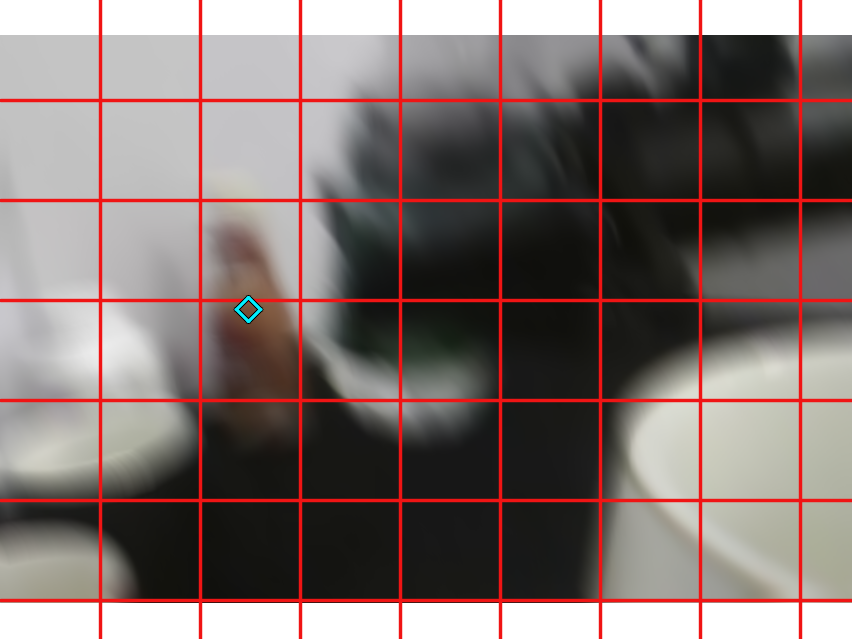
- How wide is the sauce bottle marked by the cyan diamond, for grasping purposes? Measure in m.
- Around 0.048 m
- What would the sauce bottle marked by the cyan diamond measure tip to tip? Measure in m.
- Around 0.162 m
